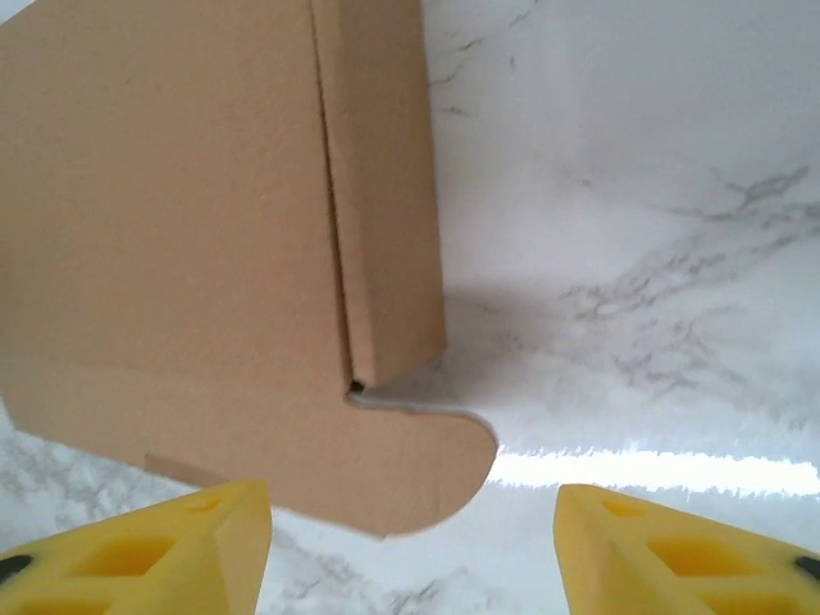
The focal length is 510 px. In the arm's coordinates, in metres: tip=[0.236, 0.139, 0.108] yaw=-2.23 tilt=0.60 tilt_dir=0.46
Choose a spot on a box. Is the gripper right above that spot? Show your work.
Box: at (192, 231)
Going straight down, the gripper lands at: (561, 373)
Error right in the picture ≈ -0.119 m
Error up in the picture ≈ 0.048 m
Picture right, in the arm's axes = (cos(yaw), sin(yaw)) = (cos(-2.23), sin(-2.23)) = (-0.612, -0.790)
Picture up, in the arm's axes = (-sin(yaw), cos(yaw)) = (0.790, -0.612)
Move = error right × picture right + error up × picture up = -0.119 × (-0.612, -0.790) + 0.048 × (0.790, -0.612) = (0.111, 0.065) m
Goal = tip + move = (0.236, 0.139) + (0.111, 0.065) = (0.347, 0.204) m
Distance to move = √(0.111² + 0.065²) = 0.129 m
Lined up (within 0.02 m)? 0.129 ≥ 0.02, so no
